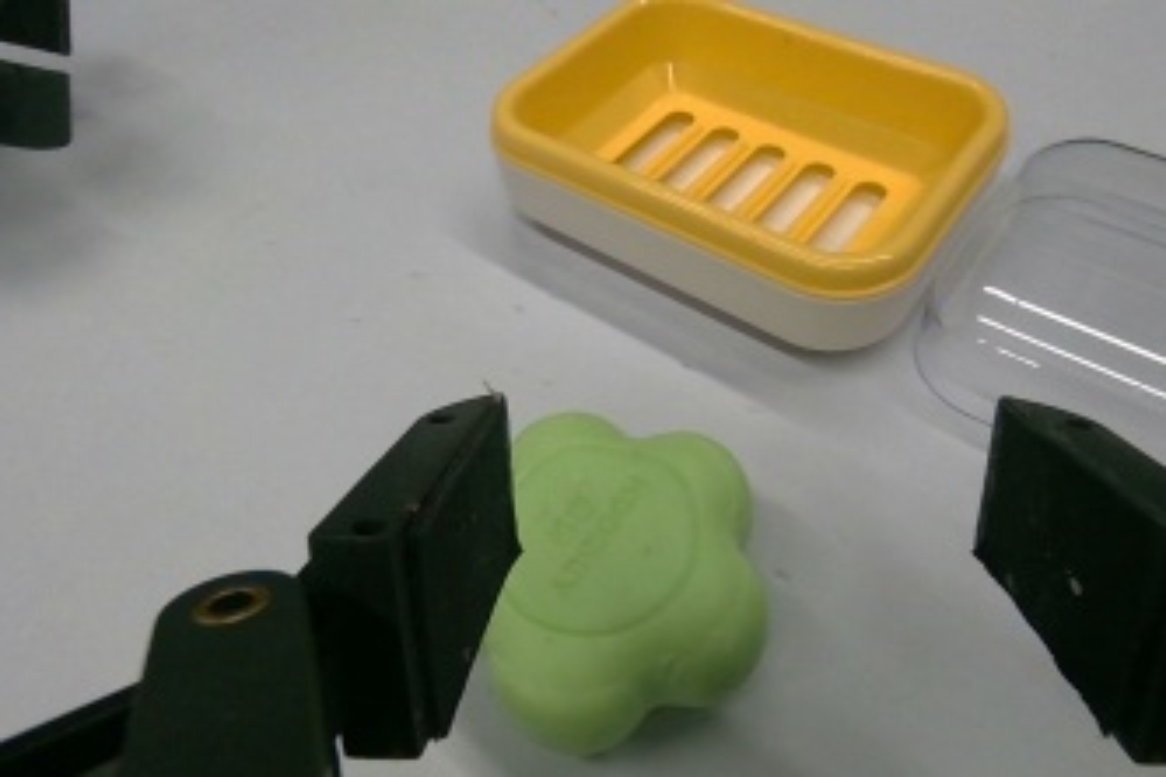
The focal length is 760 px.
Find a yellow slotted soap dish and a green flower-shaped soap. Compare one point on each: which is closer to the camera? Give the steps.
Yellow slotted soap dish: at (754, 159), depth ≈ 24.0 cm
Green flower-shaped soap: at (632, 568), depth ≈ 13.3 cm
Compare the depths: 13.3 < 24.0
Closer: green flower-shaped soap
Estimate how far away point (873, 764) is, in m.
0.14
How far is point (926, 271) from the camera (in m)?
0.18
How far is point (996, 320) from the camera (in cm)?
20.5
